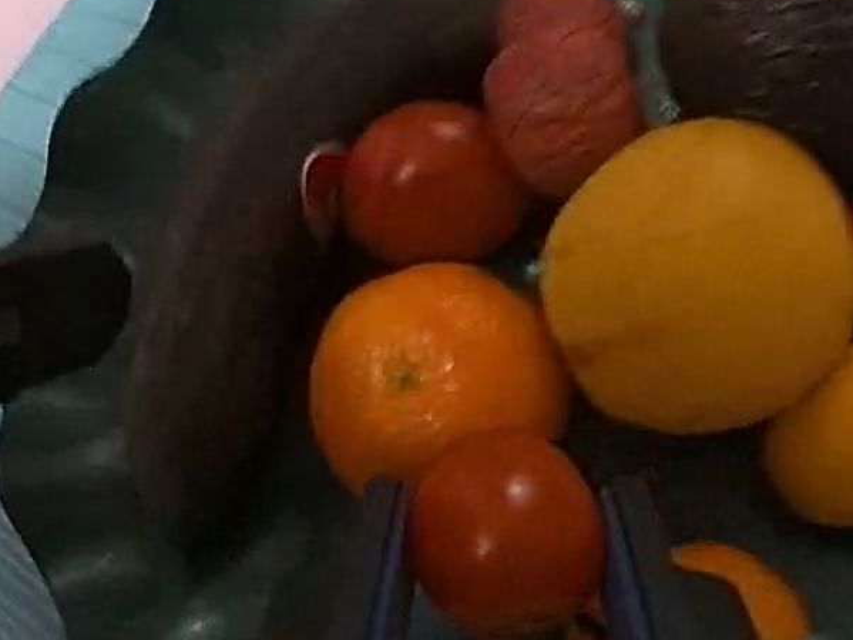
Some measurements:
Q: Express, in the camera's frame, the shift needed to bring the small red tomato at <503, 532> to the location of the large yellow citrus at <701, 275>: left/right, up/down, forward/back. Answer in cm.
A: right 2.9, up 3.2, forward 2.1
Q: In this photo, which way must the small red tomato at <503, 532> travel vertically to reach the dark avocado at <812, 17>: up or down?
A: up
Q: From this view, does the large yellow citrus appear wider than 3cm? Return a boolean.
A: true
